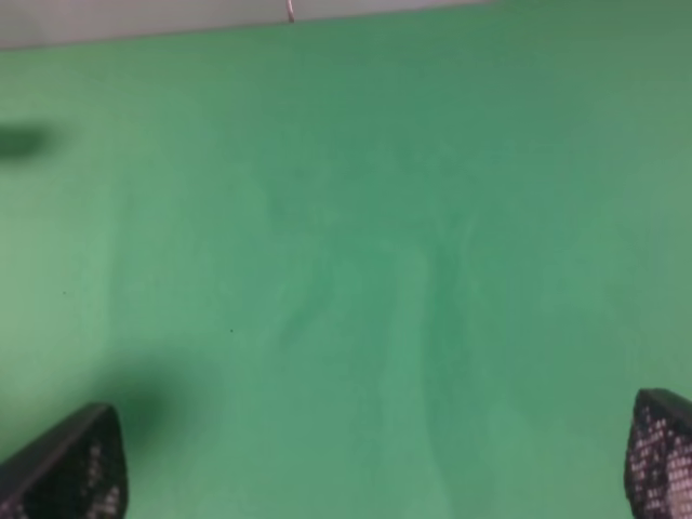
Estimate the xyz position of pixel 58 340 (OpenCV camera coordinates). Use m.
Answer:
(-0.191, 0.051, 0.442)

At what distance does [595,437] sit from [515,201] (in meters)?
0.18

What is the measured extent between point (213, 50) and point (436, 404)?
0.44 m

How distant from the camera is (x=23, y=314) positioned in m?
0.46

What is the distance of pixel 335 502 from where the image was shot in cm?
35.2

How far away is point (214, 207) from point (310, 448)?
21.9cm

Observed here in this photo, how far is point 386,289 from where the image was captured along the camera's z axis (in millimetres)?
441

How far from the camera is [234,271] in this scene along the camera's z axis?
46.5 cm

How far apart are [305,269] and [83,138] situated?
0.863ft

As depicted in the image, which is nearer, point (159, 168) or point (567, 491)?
point (567, 491)

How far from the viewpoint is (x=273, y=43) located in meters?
0.65

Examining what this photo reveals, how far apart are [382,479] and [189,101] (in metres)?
0.40

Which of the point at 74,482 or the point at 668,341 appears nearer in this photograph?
the point at 74,482

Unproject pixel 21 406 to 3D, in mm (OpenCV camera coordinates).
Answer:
(-202, 89, 412)

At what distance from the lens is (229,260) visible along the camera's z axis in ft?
1.55

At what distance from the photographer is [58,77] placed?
0.65 m

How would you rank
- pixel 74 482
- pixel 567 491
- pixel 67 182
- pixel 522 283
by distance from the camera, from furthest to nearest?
pixel 67 182, pixel 522 283, pixel 567 491, pixel 74 482

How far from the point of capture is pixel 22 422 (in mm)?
404

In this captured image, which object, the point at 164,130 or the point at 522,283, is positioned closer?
the point at 522,283

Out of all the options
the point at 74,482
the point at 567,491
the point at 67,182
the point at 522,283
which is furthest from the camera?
the point at 67,182

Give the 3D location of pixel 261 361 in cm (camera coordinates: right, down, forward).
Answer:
(-5.2, 6.2, 41.4)

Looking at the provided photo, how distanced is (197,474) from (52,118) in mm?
391

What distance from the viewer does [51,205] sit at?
52.9cm
